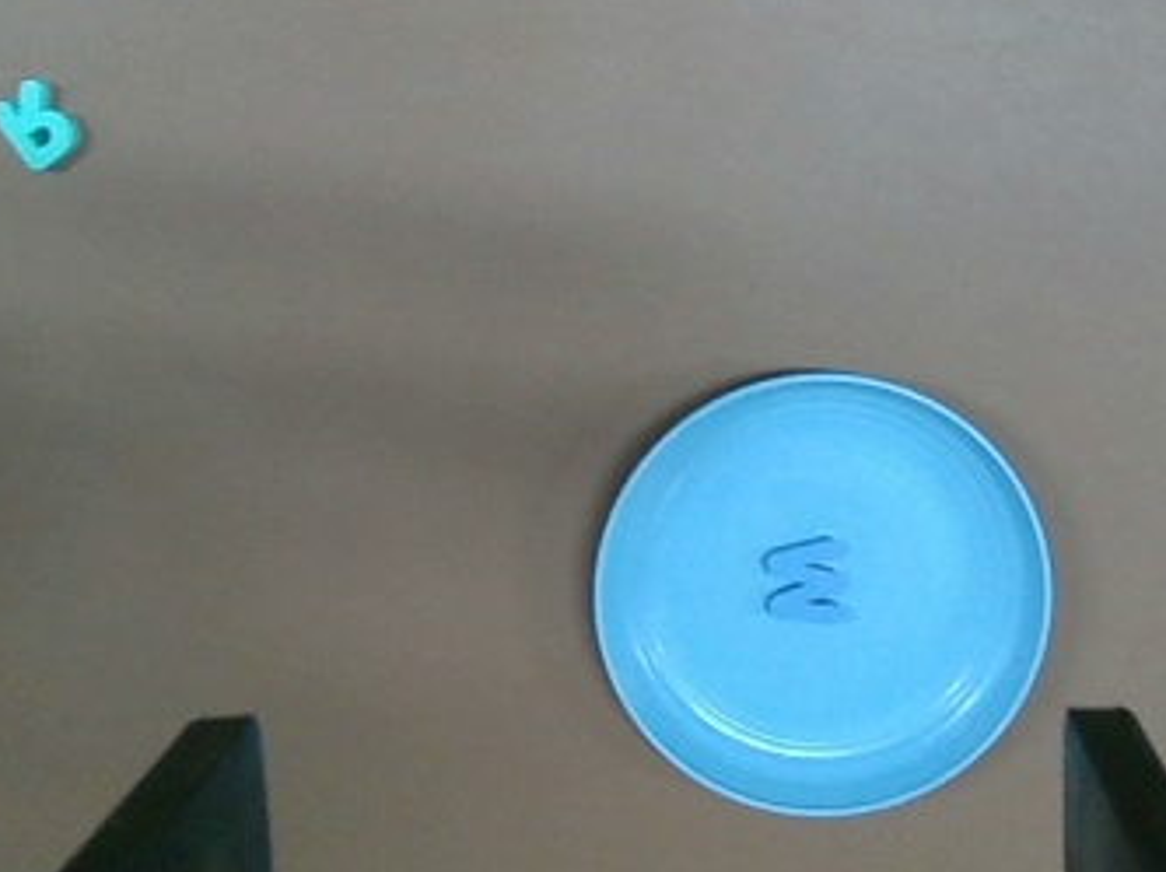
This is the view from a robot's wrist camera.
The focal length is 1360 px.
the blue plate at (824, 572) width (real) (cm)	19.8
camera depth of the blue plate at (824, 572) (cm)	60.0
